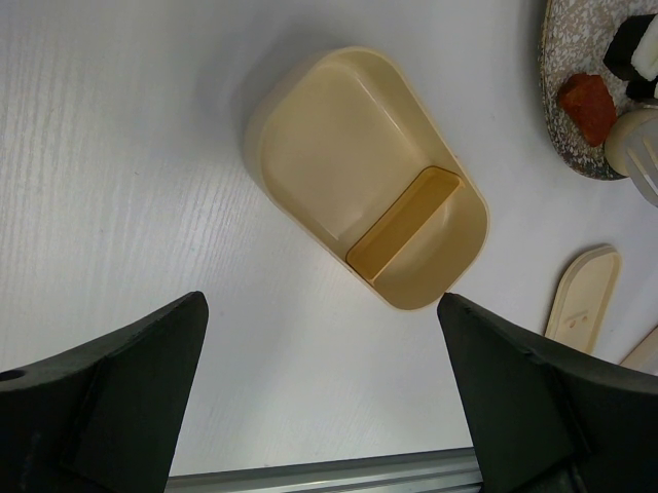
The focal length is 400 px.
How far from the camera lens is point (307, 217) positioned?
27.5 centimetres

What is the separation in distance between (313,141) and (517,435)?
0.680 ft

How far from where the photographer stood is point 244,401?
0.321 m

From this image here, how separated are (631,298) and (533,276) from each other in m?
0.217

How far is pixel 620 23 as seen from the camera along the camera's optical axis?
0.316 metres

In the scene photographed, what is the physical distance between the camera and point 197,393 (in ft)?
0.984

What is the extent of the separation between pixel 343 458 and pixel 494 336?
0.355 meters

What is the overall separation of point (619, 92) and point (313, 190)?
292 millimetres

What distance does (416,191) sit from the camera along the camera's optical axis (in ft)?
0.979

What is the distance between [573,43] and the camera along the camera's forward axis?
0.998 ft

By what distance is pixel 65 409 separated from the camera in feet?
0.221

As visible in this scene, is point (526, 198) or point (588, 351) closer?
point (526, 198)

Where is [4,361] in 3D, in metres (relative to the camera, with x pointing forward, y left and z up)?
(0.235, 0.193, -0.066)

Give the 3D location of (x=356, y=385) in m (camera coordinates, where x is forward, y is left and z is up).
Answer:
(0.367, -0.024, -0.124)

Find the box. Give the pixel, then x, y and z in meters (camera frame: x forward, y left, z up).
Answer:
(365, 220), at (0.295, -0.026, 0.022)

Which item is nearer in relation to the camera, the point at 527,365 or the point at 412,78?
the point at 527,365

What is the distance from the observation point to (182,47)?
0.209 meters

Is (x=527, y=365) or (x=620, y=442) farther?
(x=527, y=365)
